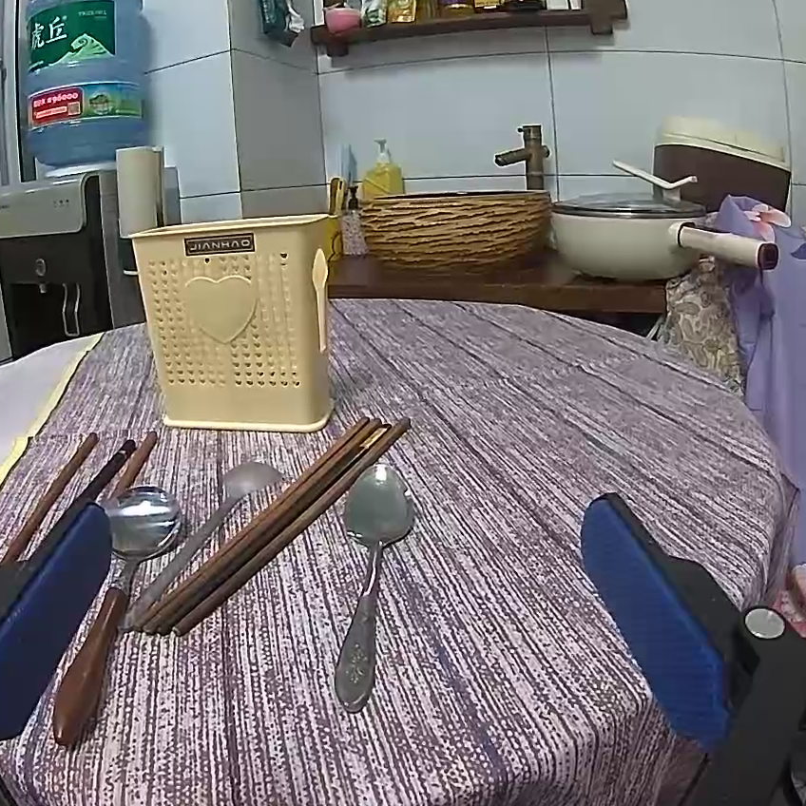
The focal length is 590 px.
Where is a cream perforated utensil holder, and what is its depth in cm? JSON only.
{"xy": [234, 296], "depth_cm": 40.7}
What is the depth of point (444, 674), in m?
0.19
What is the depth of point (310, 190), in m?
1.41
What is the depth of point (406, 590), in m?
0.24
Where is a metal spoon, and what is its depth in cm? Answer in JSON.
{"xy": [381, 509], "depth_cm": 29.4}
